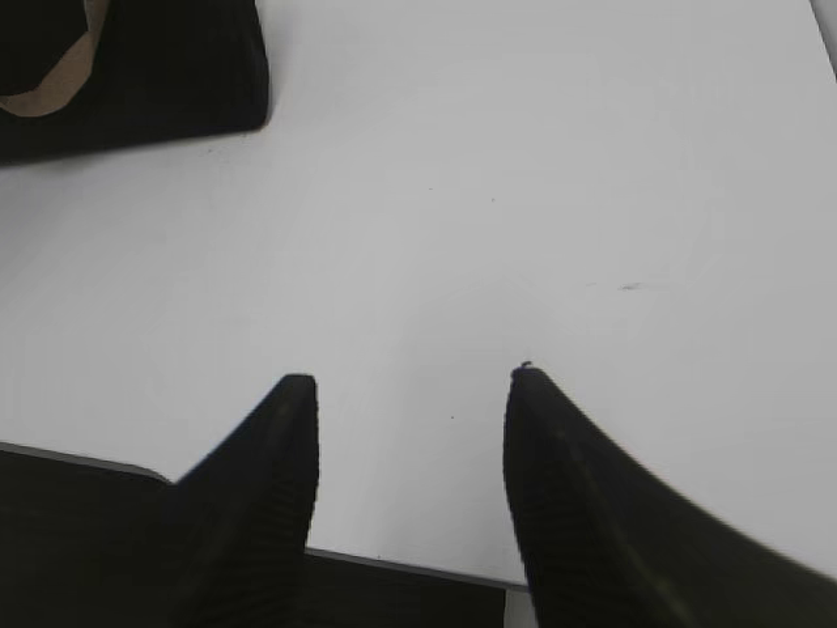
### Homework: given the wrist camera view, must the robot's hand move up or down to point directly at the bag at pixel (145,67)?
Up

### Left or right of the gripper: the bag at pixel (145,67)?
Left

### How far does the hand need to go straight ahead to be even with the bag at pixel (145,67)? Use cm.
Around 29.5 cm

